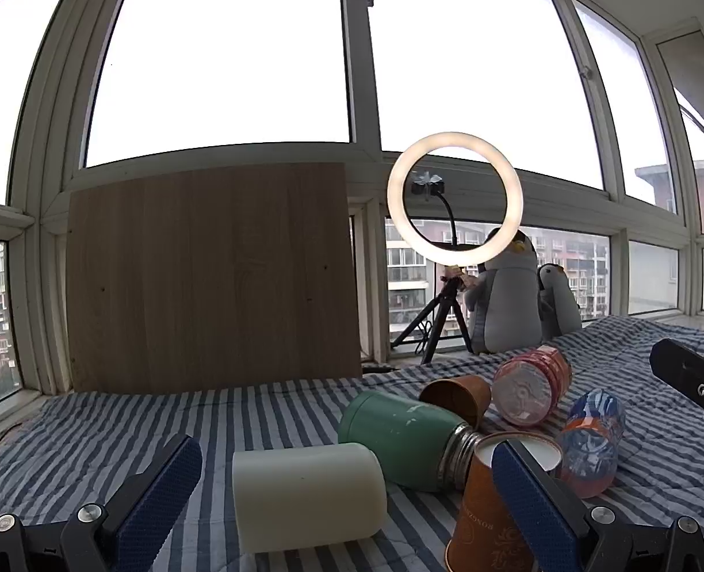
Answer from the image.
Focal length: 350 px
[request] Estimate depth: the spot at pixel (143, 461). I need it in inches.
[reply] 12 inches.
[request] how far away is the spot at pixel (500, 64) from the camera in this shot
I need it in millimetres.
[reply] 855 millimetres.
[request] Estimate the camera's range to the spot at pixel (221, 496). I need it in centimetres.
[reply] 25 centimetres.
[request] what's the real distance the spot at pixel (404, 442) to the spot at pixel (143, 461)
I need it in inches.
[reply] 11 inches.
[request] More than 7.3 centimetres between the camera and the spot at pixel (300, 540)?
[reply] Yep.
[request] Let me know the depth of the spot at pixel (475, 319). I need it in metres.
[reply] 0.76 metres.
